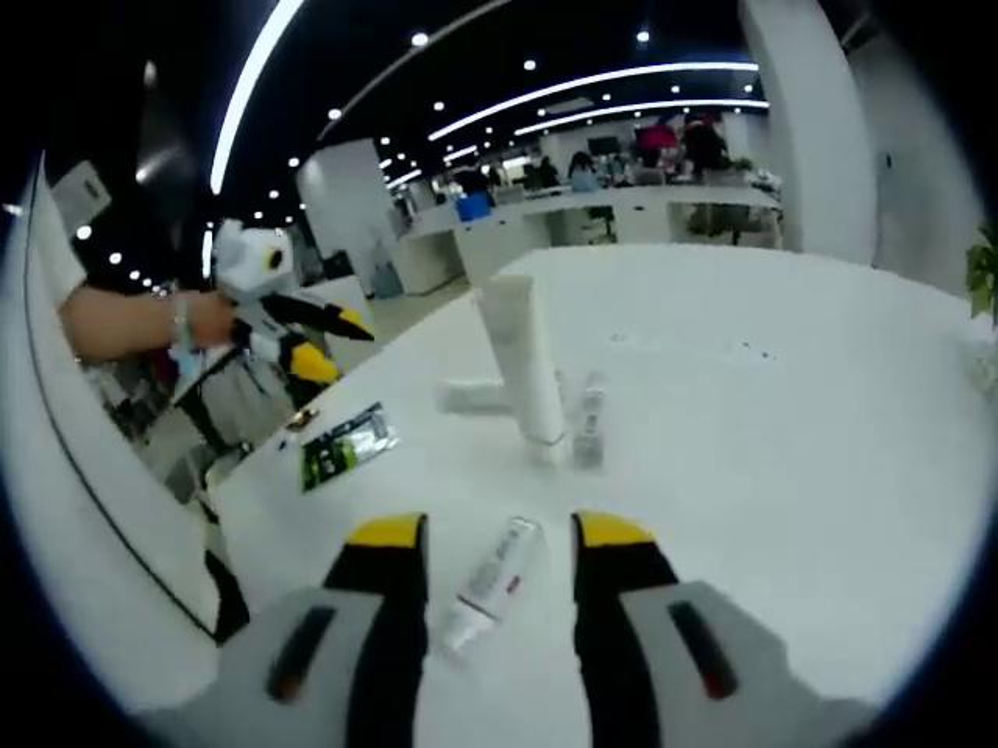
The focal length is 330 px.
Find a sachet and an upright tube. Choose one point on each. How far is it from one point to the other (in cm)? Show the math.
Sachet: at (346, 441), depth ≈ 42.6 cm
Upright tube: at (523, 366), depth ≈ 25.1 cm
Gap across the image ≈ 26.2 cm
Depth gap = 42.6 - 25.1 = 17.5 cm
Distance = √(gap across the image² + depth gap²) = √(26.2² + 17.5²) = 31.5 cm
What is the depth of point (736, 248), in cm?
68.4
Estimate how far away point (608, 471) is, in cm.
27.9
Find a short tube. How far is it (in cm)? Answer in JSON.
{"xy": [493, 585], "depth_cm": 19.0}
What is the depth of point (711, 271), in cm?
58.7
